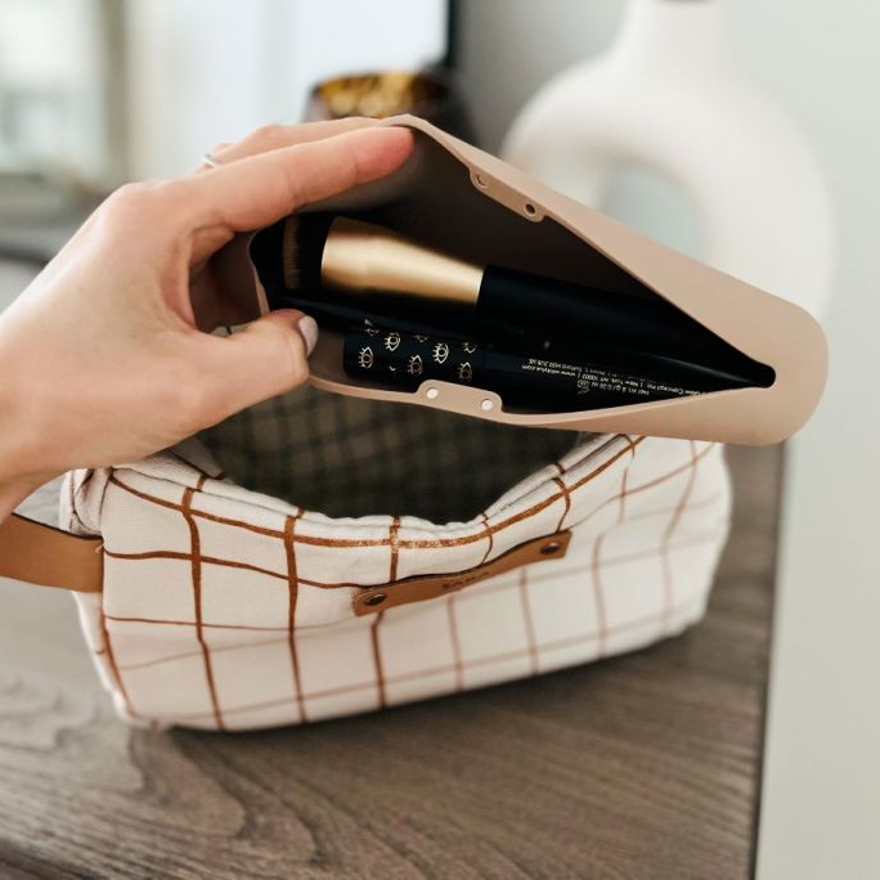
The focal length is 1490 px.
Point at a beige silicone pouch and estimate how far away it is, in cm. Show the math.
Position in the image: (580, 255)
Endpoints: (236, 239), (822, 384)
Apparent span = √((822 - 236)² + (384 - 239)²) = 604 px
Real span ≈ 19.5 cm
Depth = focal length × real span / apparent span = 1490 × 19.5 / 604 = 48.1 cm
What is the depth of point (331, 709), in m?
0.538
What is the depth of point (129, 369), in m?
0.450
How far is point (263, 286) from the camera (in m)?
0.503
